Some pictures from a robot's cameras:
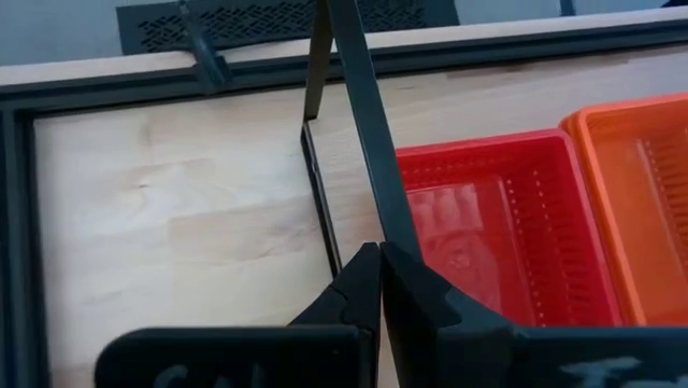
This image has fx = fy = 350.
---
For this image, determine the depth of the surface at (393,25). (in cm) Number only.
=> 64.3
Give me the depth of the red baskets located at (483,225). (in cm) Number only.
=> 27.4
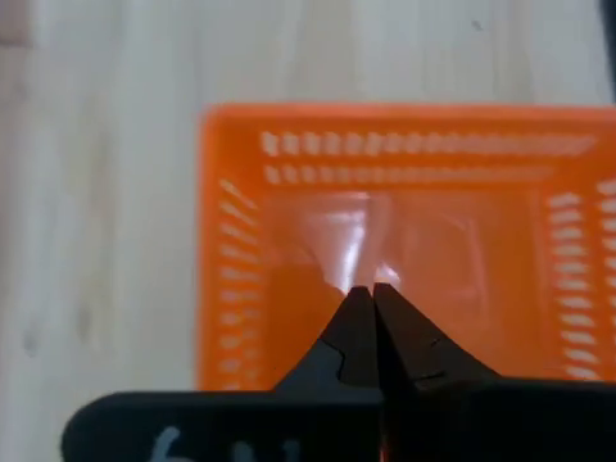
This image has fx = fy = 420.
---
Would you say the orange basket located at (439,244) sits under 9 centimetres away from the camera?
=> No.
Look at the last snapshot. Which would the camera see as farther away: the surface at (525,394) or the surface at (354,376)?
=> surface at (354,376)
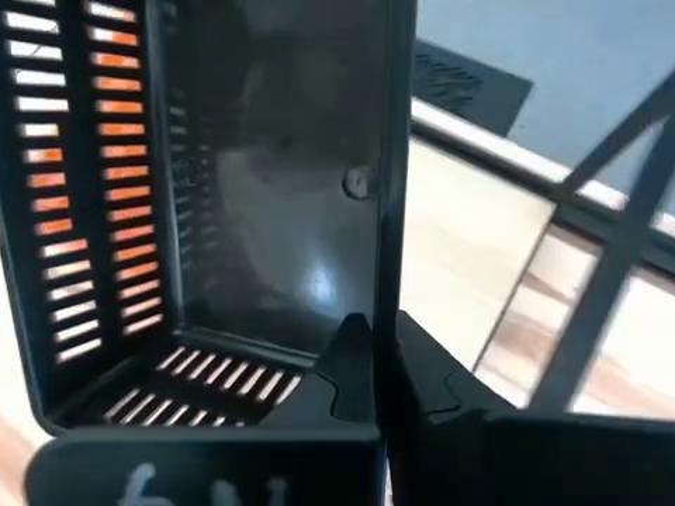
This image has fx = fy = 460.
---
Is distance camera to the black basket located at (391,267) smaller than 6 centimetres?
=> No.
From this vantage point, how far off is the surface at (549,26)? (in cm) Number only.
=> 133.8
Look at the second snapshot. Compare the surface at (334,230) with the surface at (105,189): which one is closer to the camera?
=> surface at (334,230)
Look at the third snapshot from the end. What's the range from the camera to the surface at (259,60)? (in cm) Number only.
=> 28.9
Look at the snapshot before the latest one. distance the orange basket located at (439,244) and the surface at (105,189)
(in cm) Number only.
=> 17.2
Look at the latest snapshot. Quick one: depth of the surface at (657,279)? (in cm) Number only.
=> 30.7
